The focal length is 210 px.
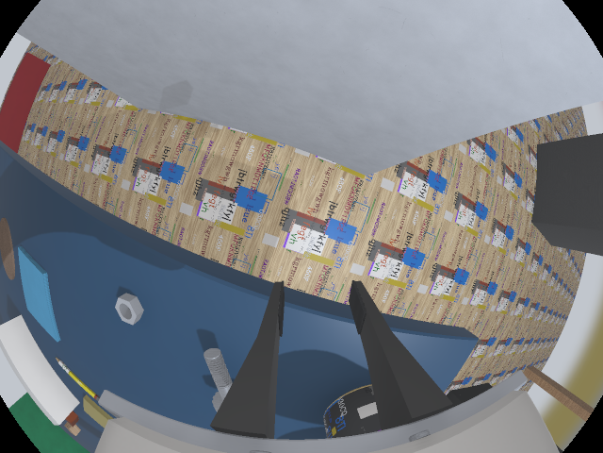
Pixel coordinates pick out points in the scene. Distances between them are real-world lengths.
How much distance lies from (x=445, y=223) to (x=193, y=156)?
104.8 centimetres

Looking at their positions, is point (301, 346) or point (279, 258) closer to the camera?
point (301, 346)

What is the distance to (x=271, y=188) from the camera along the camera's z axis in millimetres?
725

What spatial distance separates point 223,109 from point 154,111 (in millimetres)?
445

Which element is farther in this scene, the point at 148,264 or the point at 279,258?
the point at 279,258

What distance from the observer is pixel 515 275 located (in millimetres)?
861

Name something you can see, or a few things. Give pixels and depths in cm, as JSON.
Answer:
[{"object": "nut", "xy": [125, 311], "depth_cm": 11.2}, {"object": "bolt", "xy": [218, 375], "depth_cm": 10.6}]

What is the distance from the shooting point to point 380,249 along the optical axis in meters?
0.770

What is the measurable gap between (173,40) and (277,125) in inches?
14.51

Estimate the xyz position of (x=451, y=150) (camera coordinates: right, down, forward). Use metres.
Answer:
(0.673, -0.340, 0.756)

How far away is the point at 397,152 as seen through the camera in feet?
1.442

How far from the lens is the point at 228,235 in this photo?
2.392 ft

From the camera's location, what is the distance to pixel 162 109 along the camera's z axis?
0.622 m

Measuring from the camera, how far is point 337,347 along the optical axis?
0.423ft

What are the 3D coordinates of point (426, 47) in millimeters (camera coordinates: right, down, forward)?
(128, -183, 139)

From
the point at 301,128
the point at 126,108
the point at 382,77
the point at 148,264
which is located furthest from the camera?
the point at 126,108

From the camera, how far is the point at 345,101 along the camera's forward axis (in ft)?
1.049

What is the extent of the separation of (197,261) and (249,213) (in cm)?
61.0
